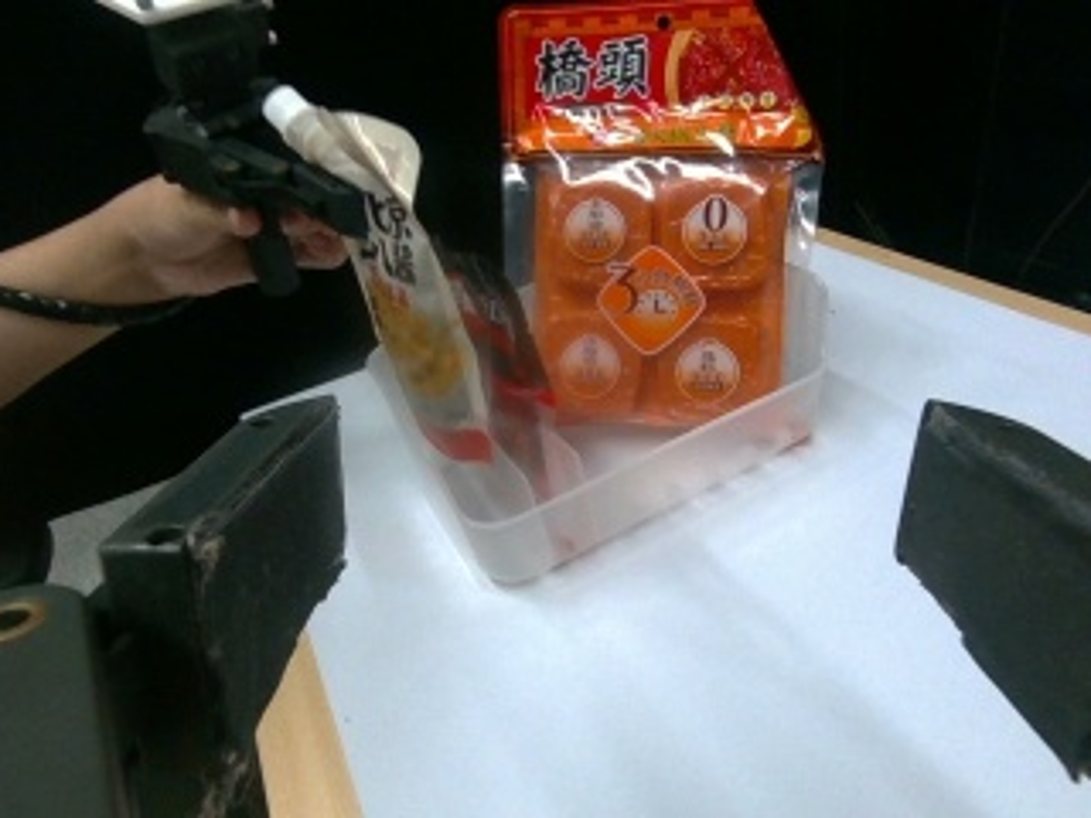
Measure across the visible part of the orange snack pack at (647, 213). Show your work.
Actual size ~ 17.8 cm
Edges: (505, 216), (811, 210)
Apparent size = sqrt((811 - 505)**2 + (216 - 210)**2) = 306 px
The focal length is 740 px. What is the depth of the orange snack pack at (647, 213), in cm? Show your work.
Depth = focal length * actual size / apparent size = 740 * 17.8 / 306 = 43.0 cm
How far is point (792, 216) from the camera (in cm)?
41.3
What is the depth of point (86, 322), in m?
0.426
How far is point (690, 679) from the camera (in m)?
0.316
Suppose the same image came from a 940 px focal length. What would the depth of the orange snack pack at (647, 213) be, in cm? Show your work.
Depth = focal length * actual size / apparent size = 940 * 17.8 / 306 = 54.7 cm
